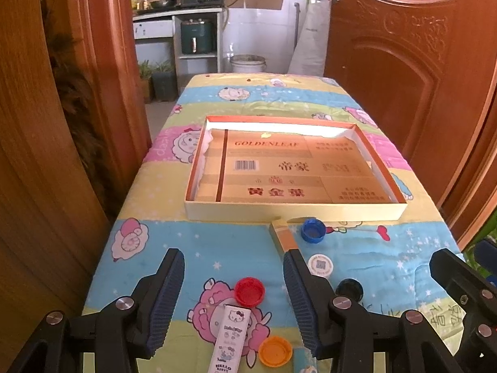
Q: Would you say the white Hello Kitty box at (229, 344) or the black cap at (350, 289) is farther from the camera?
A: I think the black cap.
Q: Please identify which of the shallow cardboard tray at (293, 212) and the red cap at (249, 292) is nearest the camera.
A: The red cap is in front.
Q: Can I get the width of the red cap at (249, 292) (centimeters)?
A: It measures about 3.2 cm.
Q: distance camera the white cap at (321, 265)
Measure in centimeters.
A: It's roughly 25.1 cm from the lens.
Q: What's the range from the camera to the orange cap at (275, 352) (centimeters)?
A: 19.1 cm from the camera.
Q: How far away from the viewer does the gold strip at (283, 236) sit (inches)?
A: Estimated at 10.9 in.
